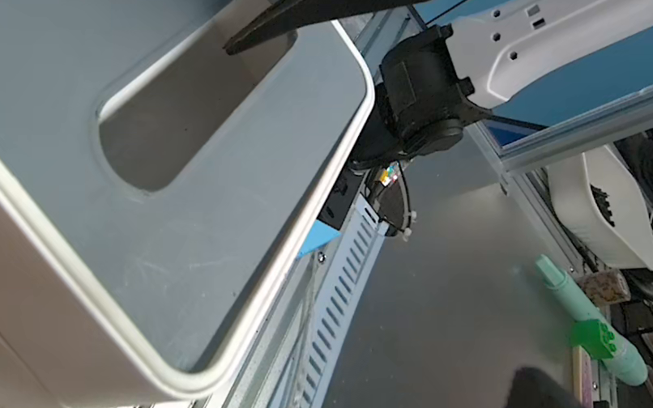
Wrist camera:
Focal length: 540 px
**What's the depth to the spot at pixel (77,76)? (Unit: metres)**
0.140 m.

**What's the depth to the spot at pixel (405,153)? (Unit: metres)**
0.501 m.

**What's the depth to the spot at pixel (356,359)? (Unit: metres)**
0.479 m.

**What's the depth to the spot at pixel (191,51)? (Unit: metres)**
0.176 m.

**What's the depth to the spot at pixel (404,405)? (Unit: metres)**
0.507 m.

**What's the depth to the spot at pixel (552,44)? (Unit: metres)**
0.407 m.

